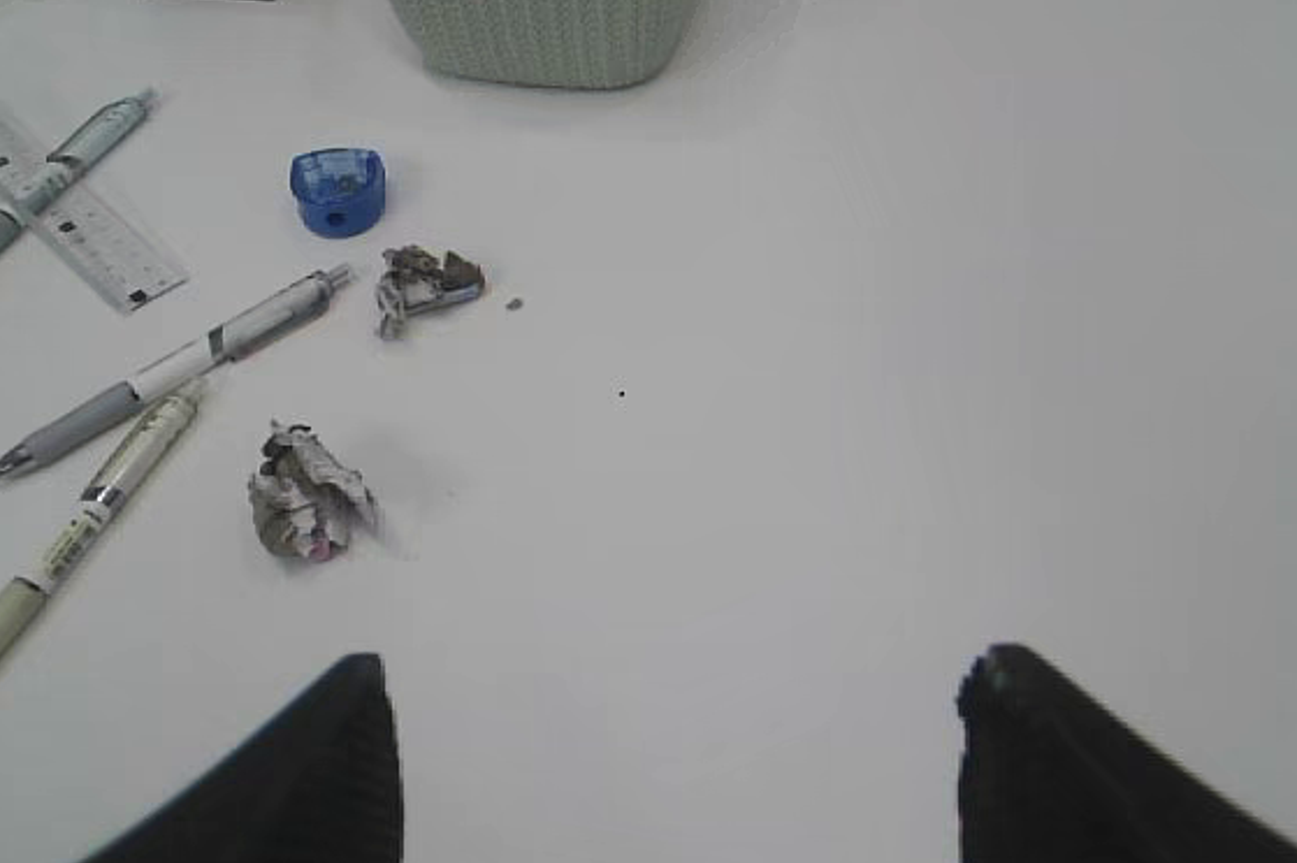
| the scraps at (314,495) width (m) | 0.040 |
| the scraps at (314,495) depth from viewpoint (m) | 0.377 |
